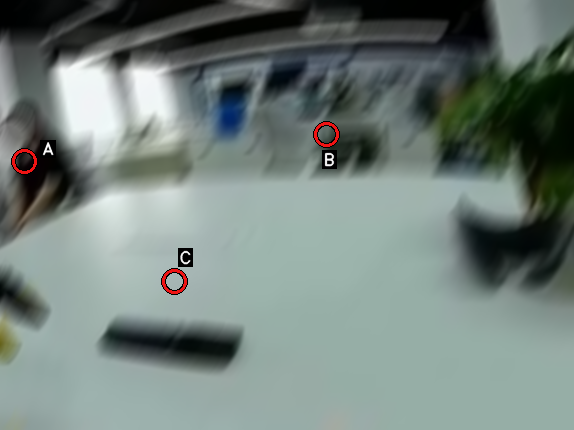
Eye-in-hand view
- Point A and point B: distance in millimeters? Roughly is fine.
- roughly 2131 millimetres
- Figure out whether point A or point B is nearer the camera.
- point A
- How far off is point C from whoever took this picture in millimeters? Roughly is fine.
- roughly 489 millimetres
